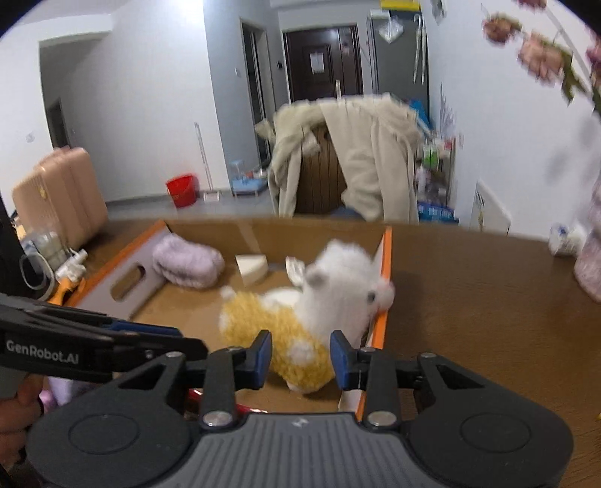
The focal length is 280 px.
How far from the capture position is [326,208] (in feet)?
3.213

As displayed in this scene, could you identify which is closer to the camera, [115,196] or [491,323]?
[491,323]

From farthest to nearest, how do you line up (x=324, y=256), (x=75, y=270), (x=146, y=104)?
(x=146, y=104) → (x=75, y=270) → (x=324, y=256)

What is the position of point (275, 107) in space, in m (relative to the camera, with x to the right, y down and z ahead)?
(-0.389, -2.417, 3.606)

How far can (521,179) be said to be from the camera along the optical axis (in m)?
0.639

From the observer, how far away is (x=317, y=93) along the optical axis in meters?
3.781

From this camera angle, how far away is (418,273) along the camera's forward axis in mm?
338

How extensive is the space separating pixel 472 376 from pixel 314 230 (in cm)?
27.3

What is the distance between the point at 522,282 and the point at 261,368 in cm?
37.5

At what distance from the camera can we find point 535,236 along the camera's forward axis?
57.2cm

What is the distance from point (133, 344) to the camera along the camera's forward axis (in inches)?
4.25

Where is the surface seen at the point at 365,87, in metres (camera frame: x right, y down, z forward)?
(0.972, -2.845, 3.548)

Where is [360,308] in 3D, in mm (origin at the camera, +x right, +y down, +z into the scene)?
(39, 25, 183)

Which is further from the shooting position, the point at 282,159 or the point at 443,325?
the point at 282,159

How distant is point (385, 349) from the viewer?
9.90 inches

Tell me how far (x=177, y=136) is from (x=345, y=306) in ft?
9.887

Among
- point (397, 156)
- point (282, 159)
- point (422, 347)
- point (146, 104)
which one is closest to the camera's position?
point (422, 347)

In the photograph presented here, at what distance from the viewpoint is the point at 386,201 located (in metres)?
0.855

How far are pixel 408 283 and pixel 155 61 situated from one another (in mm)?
3170

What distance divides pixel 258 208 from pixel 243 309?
91.19 inches

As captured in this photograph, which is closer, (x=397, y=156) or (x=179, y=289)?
(x=179, y=289)

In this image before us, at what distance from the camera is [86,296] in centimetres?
26.0

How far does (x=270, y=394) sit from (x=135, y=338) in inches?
5.61
